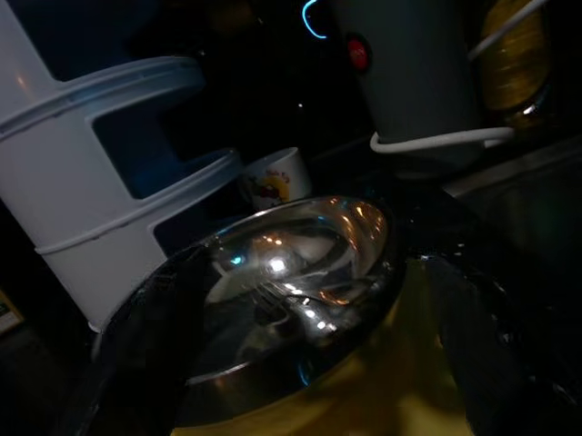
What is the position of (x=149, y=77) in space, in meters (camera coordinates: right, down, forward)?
(-0.130, -0.123, 0.335)

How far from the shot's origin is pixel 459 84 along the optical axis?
15.90 inches

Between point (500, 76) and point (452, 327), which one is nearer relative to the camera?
point (452, 327)

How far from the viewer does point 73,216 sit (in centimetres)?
32.5

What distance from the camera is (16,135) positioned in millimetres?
301

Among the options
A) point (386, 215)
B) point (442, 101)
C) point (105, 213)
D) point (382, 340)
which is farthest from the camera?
point (442, 101)

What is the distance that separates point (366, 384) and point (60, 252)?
1.061 ft

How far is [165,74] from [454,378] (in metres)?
0.350

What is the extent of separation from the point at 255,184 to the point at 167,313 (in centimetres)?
40.6

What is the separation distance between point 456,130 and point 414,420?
349mm

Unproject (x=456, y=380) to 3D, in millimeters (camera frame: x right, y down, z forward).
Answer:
(37, 38, 82)

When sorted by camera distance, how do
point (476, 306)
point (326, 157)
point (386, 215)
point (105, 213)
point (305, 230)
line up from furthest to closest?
point (326, 157) → point (105, 213) → point (305, 230) → point (386, 215) → point (476, 306)

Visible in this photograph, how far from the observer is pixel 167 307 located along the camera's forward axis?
0.077 metres

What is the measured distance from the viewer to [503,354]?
6.9 centimetres

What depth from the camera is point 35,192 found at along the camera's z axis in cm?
32.2

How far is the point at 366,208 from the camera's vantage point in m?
0.216

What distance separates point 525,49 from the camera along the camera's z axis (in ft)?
1.475

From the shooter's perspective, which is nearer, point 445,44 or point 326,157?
point 445,44

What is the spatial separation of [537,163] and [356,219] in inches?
12.85

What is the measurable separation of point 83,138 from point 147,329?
28.7 centimetres

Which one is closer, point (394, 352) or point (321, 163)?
point (394, 352)

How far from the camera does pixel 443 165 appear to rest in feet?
1.374

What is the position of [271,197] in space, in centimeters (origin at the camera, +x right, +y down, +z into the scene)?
(-2.8, -2.0, 47.5)
